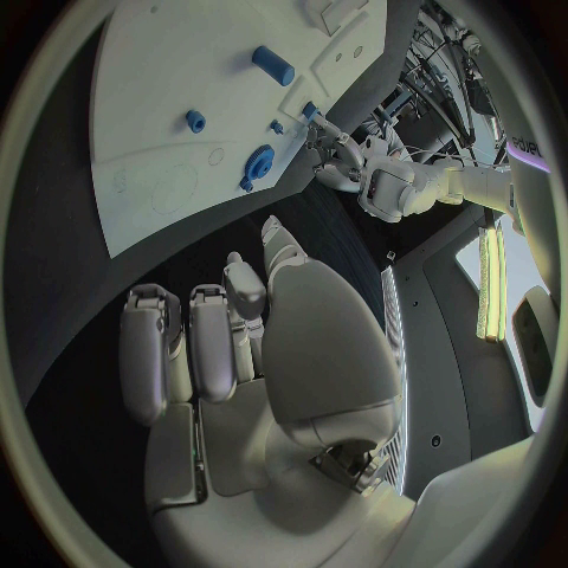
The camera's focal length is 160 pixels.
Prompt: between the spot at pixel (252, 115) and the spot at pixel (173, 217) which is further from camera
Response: the spot at pixel (173, 217)

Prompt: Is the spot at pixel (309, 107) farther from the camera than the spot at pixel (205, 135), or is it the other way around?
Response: the spot at pixel (309, 107)

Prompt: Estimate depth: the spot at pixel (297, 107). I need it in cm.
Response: ~18.6 cm

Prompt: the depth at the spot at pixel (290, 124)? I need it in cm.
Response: ~22.5 cm

